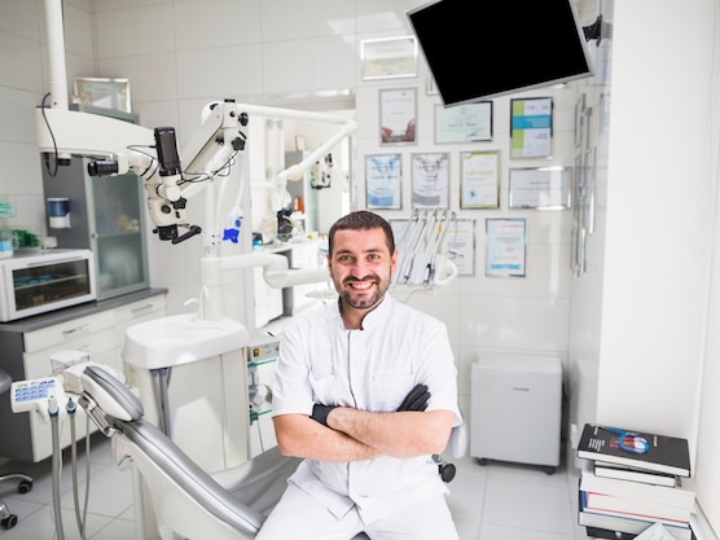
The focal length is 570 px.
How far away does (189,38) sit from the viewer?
12.5ft

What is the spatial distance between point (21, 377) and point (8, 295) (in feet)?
1.40

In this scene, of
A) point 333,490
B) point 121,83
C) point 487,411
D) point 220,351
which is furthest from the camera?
point 121,83

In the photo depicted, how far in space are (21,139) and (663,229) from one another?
11.4 ft

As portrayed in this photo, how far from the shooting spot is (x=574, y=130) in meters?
3.17

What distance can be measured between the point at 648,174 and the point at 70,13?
3.75 metres

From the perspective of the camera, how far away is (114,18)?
3.96m

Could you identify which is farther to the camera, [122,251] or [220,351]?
[122,251]

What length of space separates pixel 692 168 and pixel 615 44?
46cm

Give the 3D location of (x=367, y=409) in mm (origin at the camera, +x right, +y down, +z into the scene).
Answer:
(22, 429, 1752)

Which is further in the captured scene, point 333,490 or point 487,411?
point 487,411

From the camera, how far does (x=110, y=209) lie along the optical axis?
12.4ft

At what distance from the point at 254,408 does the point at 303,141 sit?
4.24m

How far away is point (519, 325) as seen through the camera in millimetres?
3402

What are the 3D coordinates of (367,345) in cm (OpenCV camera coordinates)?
(2, 23, 178)

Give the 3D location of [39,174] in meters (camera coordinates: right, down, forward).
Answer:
(-2.01, -0.60, 3.59)

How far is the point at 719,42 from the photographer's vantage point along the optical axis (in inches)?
66.4

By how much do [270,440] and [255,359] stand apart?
1191 millimetres

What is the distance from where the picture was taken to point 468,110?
3349mm

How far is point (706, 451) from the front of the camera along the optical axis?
5.65ft

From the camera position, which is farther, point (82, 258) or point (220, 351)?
point (82, 258)

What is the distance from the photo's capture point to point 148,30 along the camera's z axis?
12.8 ft

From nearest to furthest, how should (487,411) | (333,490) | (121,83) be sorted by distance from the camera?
(333,490) < (487,411) < (121,83)
